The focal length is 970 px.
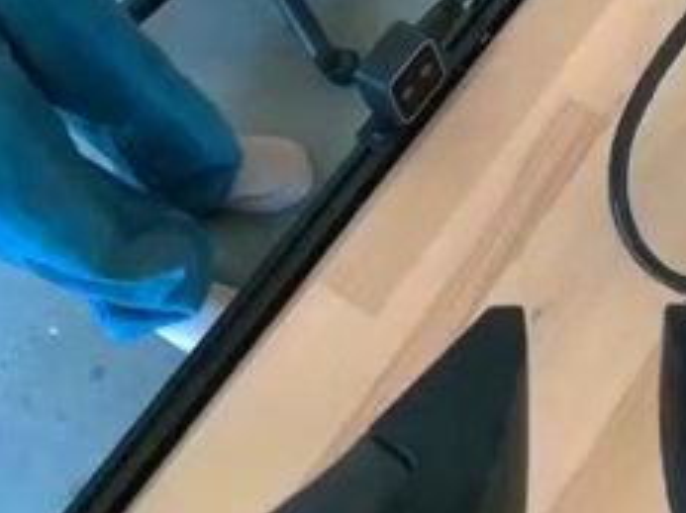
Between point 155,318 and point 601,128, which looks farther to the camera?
point 155,318

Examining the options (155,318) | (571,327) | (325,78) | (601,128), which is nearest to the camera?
(571,327)

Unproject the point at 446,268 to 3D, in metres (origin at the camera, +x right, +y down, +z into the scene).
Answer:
(0.062, 0.007, 0.562)

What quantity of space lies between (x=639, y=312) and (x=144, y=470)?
29.2cm

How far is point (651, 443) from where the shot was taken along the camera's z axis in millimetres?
496

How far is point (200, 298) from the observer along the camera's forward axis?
1.36 metres

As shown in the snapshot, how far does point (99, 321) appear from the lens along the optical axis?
4.569 ft

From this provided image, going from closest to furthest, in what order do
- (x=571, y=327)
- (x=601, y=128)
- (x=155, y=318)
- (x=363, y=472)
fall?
1. (x=363, y=472)
2. (x=571, y=327)
3. (x=601, y=128)
4. (x=155, y=318)

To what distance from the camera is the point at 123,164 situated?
1.32 metres

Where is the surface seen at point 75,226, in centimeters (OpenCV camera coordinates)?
(-29.0, -3.5, 112.4)

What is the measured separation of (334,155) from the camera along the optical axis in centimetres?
152.0

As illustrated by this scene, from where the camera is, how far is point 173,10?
1696 mm

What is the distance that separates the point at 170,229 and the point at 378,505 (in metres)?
1.24

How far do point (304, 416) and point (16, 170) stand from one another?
57.6 centimetres

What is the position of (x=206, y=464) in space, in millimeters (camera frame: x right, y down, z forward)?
(-73, 115, 562)

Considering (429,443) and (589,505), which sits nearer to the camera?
(429,443)

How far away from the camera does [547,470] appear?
0.51 m

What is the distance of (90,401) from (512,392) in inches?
56.65

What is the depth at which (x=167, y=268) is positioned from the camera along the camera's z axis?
1268 millimetres

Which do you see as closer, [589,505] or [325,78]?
[589,505]

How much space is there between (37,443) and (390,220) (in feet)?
3.37

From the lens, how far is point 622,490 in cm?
49.3

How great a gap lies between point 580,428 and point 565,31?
256 millimetres
